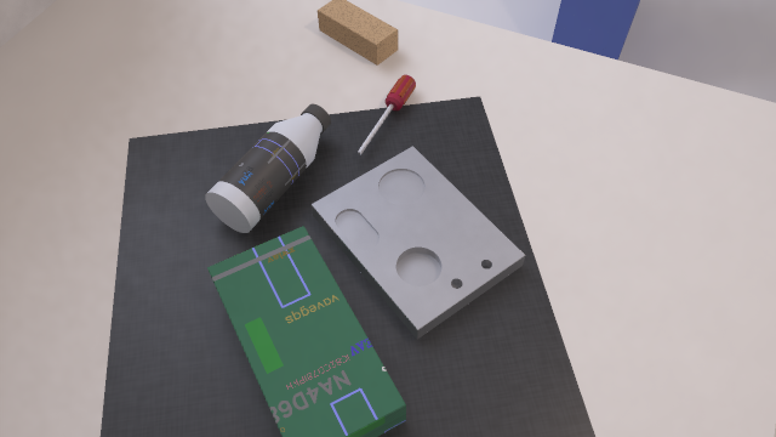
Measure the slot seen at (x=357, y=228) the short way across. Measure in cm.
2.7
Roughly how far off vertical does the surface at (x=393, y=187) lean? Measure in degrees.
90
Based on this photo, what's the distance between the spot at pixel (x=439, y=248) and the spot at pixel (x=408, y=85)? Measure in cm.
21.6
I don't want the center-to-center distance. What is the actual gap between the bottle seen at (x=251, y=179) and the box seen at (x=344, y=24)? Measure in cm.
12.2
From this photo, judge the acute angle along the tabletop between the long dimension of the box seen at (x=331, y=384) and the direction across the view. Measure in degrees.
62
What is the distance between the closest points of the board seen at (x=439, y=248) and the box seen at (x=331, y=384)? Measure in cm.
2.4
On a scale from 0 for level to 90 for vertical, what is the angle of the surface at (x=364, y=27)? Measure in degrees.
0
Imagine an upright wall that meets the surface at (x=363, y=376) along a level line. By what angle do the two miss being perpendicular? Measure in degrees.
0
